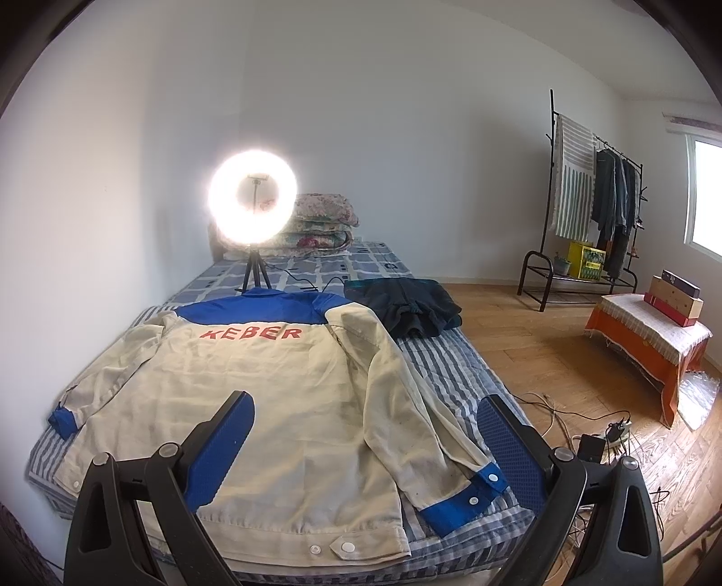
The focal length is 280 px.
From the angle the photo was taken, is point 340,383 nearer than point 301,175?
Yes

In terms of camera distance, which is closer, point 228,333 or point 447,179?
point 228,333

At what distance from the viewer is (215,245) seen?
1.333 metres

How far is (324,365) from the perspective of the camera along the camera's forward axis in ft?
1.785

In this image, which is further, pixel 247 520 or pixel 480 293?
pixel 480 293

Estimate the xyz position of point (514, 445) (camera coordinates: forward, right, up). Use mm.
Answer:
(77, 53, -47)

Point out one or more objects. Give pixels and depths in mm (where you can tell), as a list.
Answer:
- dark garment (409, 311): 724 mm
- clothes rack (552, 157)
- orange-covered bench (650, 343)

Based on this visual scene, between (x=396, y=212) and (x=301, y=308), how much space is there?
127.9 centimetres

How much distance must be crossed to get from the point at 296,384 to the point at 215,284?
2.494 ft

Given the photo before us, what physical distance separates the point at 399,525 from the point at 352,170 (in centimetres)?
181.5

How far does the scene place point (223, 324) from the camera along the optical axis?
0.698 meters

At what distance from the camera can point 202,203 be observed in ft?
3.830

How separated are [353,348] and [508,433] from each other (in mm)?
494

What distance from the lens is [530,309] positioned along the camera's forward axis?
1.516 meters

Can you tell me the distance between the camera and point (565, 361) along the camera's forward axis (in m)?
1.004

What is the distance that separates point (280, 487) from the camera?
28.4 cm

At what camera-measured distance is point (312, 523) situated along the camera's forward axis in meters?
0.237

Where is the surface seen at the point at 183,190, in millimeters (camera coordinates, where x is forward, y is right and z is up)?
(985, -805, 538)
